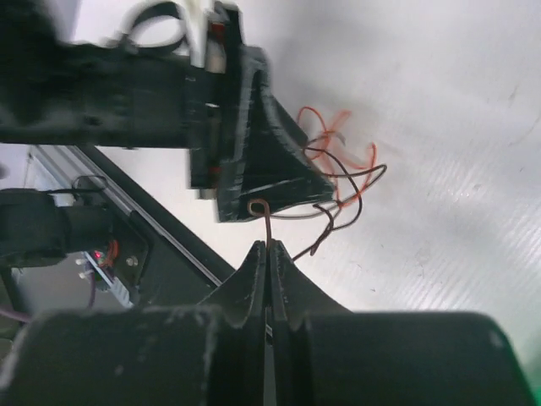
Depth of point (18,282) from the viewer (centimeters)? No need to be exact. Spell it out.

Sixty-seven centimetres.

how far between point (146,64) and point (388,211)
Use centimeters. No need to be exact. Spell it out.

Nineteen centimetres.

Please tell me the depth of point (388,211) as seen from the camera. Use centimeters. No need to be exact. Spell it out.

Twenty-five centimetres.

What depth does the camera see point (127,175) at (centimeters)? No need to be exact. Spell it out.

Forty-four centimetres.

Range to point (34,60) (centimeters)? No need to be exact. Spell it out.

Fourteen centimetres.

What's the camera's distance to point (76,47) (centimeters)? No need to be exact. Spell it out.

Sixteen centimetres.

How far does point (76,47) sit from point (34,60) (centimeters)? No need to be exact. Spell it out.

Two centimetres.

